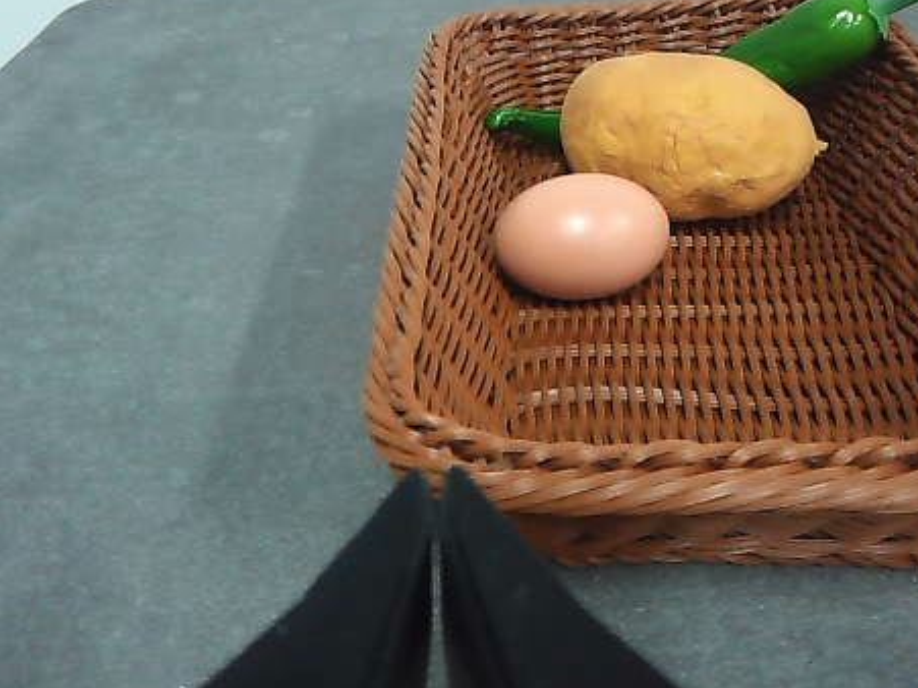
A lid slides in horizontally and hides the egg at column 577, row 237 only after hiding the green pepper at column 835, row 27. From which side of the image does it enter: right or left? Right.
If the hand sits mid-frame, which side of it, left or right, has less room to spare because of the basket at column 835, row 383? Right.
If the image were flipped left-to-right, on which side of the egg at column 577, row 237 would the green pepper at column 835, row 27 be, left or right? Left.
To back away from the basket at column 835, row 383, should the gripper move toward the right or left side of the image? Left.
